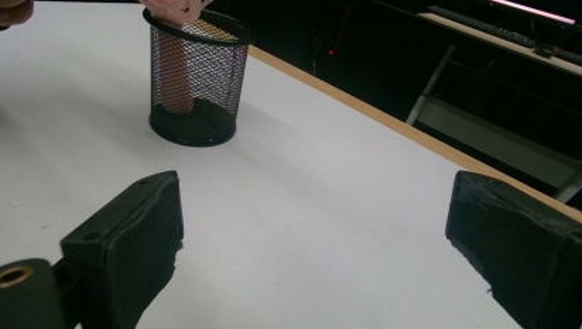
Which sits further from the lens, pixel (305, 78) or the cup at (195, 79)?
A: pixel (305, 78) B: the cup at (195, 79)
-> A
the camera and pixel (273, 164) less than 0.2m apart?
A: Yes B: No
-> B
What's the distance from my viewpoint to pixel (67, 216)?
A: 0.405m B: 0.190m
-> B
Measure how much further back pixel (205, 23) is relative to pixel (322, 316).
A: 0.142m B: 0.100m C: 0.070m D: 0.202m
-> B
